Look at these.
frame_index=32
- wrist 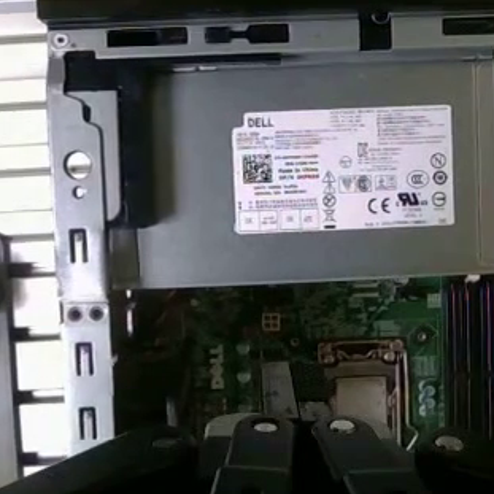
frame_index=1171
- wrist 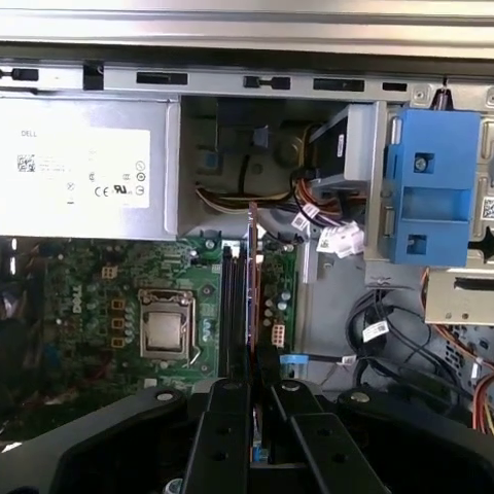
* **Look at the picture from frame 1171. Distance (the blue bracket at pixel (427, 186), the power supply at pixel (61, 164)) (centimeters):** 20
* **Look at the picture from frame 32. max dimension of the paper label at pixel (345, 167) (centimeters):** 8
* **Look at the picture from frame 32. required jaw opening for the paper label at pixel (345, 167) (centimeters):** 4
